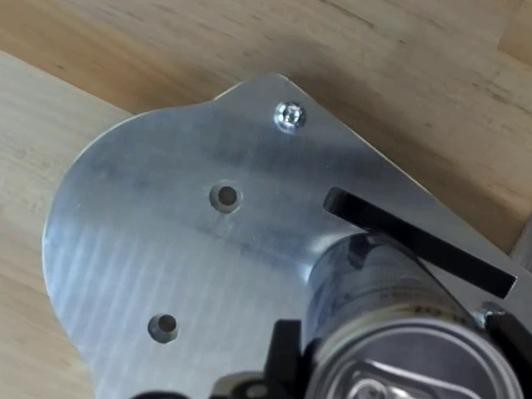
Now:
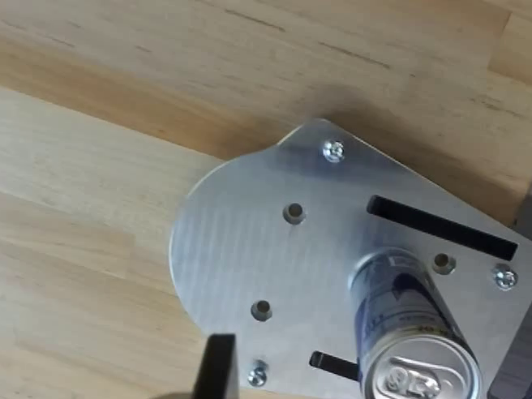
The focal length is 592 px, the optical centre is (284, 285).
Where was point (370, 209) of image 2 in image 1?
[328, 206]
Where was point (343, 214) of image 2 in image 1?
[291, 208]
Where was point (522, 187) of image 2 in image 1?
[525, 208]
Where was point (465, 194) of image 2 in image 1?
[451, 207]
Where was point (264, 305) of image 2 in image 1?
[169, 321]
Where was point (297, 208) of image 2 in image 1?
[230, 192]
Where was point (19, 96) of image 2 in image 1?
out of view
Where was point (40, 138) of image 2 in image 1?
out of view
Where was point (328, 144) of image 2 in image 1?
[281, 107]
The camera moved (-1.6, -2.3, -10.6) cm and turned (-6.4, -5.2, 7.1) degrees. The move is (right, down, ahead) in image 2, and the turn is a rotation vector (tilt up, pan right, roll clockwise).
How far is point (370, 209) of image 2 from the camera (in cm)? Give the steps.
Same point in image 1: (328, 206)
Lens distortion: small
Without the rotation = (328, 206) rotated by (6.4, 5.2, -7.1) degrees = (369, 128)
Shift in y = 128 − 209 = -81 px
Pixels from centre = 128 − 285 = -157 px
Depth = (focal length × move down − pixels from centre × move ahead) ÷ shift = (592 × (-2.3) − (-157) × (-10.6)) ÷ (-81) = (-1361.6 − 1664.2) ÷ (-81) = -3025.8 ÷ (-81) = 37.4 cm
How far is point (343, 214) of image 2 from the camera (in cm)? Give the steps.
Same point in image 1: (291, 208)
Lens distortion: small
Without the rotation = (291, 208) rotated by (6.4, 5.2, -7.1) degrees = (332, 135)
Shift in y = 135 − 214 = -79 px
Pixels from centre = 135 − 285 = -150 px
Depth = (focal length × move down − pixels from centre × move ahead) ÷ shift = (592 × (-2.3) − (-150) × (-10.6)) ÷ (-79) = (-1361.6 − 1590) ÷ (-79) = -2951.6 ÷ (-79) = 37.4 cm
